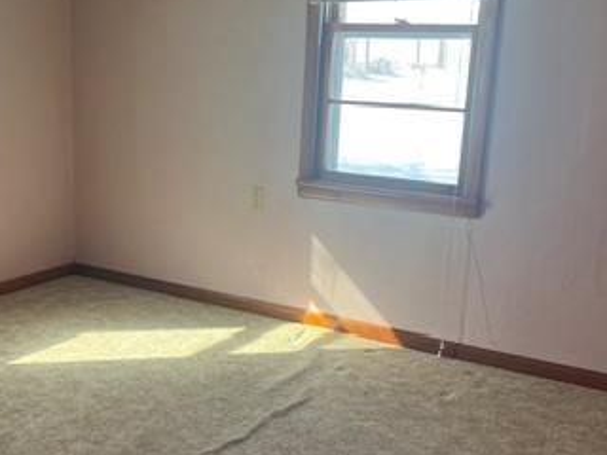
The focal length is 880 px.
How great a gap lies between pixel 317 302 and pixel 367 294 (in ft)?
0.92

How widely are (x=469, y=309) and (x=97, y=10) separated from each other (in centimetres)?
259

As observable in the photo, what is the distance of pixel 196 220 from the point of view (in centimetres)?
479

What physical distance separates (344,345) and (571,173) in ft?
4.16

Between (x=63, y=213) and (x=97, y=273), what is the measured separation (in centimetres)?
41

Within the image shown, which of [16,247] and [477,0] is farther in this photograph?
[16,247]

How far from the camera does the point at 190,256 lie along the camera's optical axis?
4.84 m

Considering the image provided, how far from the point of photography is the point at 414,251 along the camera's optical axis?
4.18m

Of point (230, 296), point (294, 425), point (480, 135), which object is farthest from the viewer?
point (230, 296)

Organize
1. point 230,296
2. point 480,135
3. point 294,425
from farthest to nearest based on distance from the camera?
point 230,296 → point 480,135 → point 294,425

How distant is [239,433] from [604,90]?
1.98 m

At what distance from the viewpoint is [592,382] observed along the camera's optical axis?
3861 mm

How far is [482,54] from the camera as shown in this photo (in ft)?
12.7

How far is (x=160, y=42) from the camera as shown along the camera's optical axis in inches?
185

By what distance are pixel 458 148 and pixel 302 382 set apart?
1.25 metres

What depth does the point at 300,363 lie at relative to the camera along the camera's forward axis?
396 cm

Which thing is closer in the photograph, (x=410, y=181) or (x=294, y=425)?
(x=294, y=425)

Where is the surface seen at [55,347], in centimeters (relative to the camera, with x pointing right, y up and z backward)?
(-115, -56, -398)

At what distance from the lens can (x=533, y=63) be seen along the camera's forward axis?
3.80 m

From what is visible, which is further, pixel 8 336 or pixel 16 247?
pixel 16 247

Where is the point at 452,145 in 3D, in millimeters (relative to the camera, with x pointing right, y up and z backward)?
(656, 366, -4068)

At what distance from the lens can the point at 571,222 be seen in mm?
3830

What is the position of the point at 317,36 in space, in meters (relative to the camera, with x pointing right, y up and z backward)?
(0.06, 0.90, -4.24)
